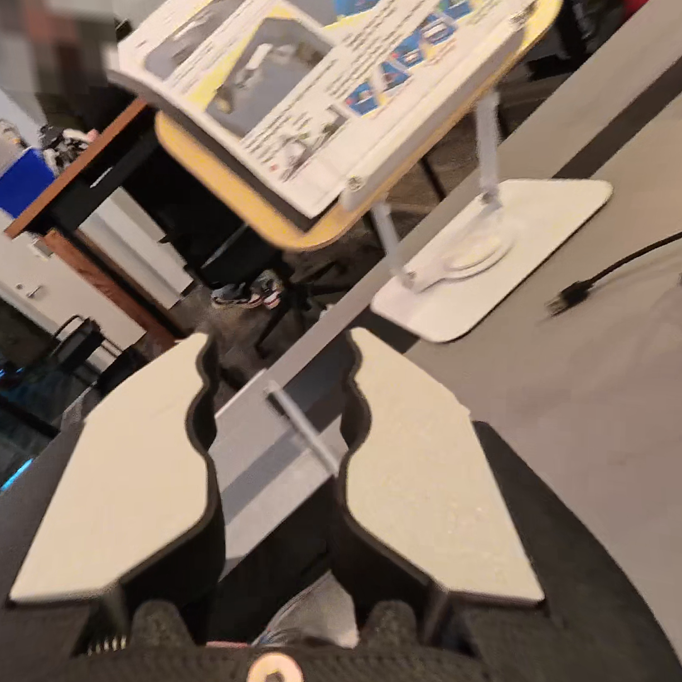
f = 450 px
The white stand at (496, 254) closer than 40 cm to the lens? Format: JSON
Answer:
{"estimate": false}
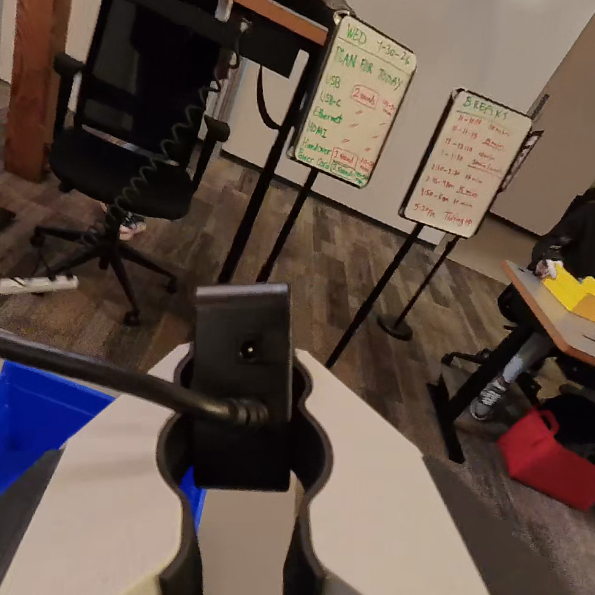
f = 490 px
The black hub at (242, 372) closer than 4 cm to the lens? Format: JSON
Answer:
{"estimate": false}
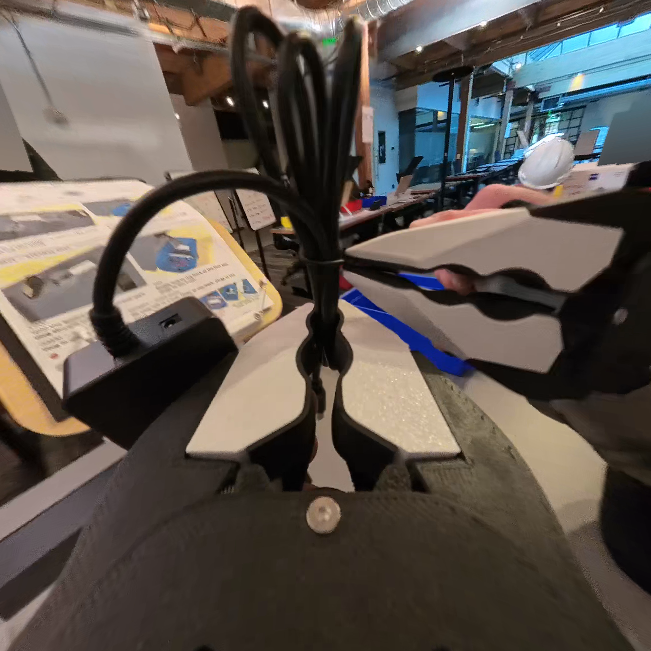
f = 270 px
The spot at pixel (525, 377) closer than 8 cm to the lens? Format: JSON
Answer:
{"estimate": false}
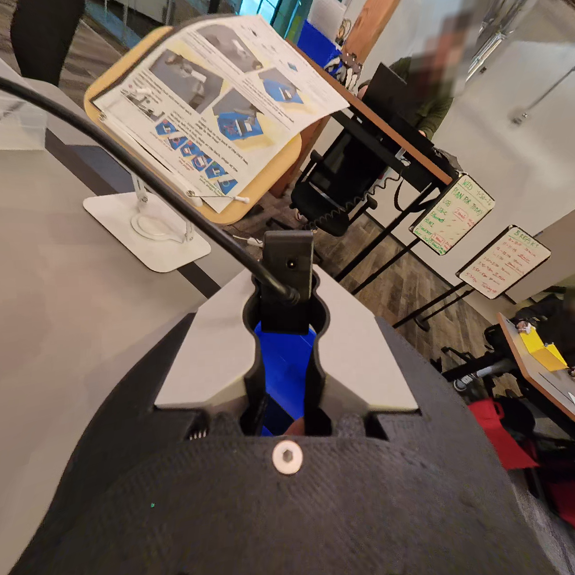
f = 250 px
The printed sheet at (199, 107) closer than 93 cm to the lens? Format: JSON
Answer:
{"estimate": true}
